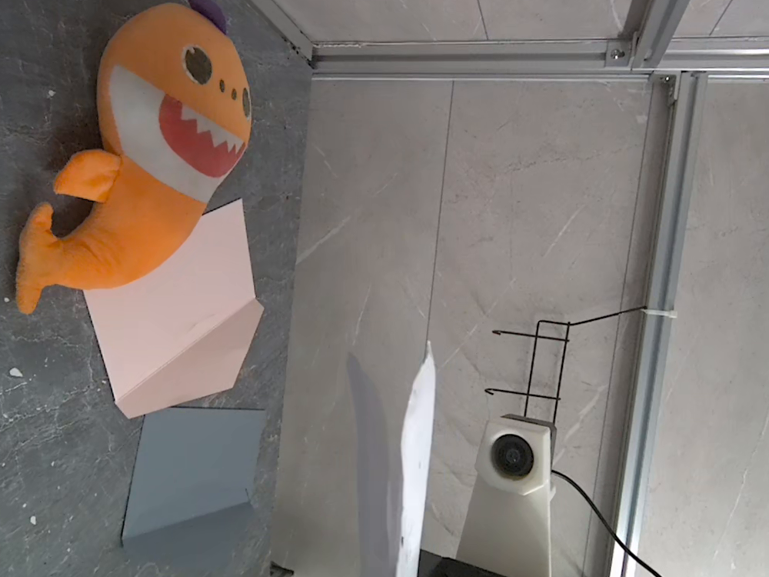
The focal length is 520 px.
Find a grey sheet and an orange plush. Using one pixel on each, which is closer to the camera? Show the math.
Grey sheet: pixel (187, 519), depth ≈ 55.0 cm
Orange plush: pixel (171, 77), depth ≈ 34.7 cm
Depths: 34.7 < 55.0
Closer: orange plush
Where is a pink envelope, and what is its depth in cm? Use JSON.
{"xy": [176, 323], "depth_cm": 49.3}
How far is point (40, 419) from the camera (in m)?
0.37
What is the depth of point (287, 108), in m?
0.65
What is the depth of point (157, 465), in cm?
49.3
